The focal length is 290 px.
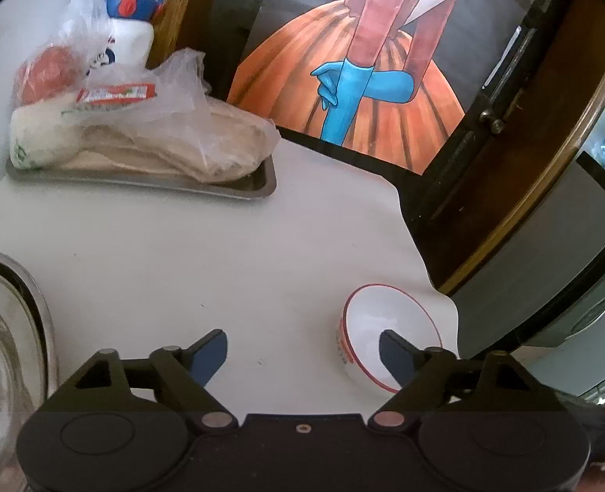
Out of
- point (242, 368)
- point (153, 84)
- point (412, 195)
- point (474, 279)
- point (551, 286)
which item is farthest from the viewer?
point (412, 195)

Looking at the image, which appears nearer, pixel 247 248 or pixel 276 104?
pixel 247 248

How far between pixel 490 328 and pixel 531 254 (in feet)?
0.783

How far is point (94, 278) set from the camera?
169mm

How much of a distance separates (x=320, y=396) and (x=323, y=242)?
0.153 meters

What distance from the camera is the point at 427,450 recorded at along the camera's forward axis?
43mm

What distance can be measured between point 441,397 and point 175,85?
0.315 m

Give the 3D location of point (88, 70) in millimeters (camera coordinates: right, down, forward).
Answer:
(-217, -184, 199)

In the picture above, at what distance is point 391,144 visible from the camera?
29.85 inches

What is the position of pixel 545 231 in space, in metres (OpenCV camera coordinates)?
(0.641, -0.051, 0.577)

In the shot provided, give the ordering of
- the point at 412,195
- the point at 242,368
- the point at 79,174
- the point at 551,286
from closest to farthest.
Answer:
the point at 242,368
the point at 79,174
the point at 551,286
the point at 412,195

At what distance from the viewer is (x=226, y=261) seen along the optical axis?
0.228 metres

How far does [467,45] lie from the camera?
536mm

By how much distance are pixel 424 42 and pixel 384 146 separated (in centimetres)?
32.0

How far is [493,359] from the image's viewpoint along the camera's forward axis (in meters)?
0.076

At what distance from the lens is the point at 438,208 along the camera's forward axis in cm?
92.9

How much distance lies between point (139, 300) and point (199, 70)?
0.255 metres

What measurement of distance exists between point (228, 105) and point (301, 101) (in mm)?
410

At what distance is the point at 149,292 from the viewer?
18.2 centimetres

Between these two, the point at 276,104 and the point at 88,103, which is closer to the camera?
the point at 88,103

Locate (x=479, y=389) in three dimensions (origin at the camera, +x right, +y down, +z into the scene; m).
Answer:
(0.048, 0.038, 0.061)

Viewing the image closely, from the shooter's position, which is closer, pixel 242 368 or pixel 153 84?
pixel 242 368

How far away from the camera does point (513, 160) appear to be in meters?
0.662
